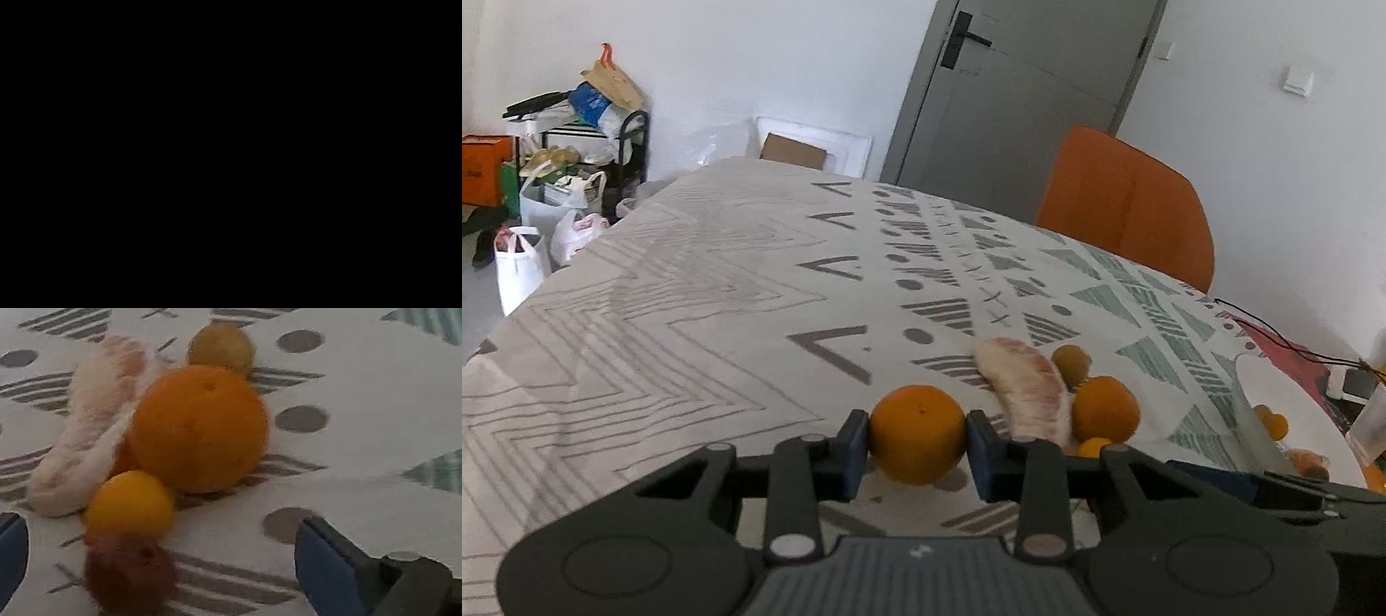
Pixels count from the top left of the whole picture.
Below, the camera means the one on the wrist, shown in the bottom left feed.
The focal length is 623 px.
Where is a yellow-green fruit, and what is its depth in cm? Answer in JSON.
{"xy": [222, 348], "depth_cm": 23.1}
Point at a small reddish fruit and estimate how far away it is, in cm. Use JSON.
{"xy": [130, 574], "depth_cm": 15.8}
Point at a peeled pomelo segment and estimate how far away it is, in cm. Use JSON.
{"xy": [96, 427], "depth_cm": 21.5}
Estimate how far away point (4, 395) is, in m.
0.265
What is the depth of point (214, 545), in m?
0.181
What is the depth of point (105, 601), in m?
0.162
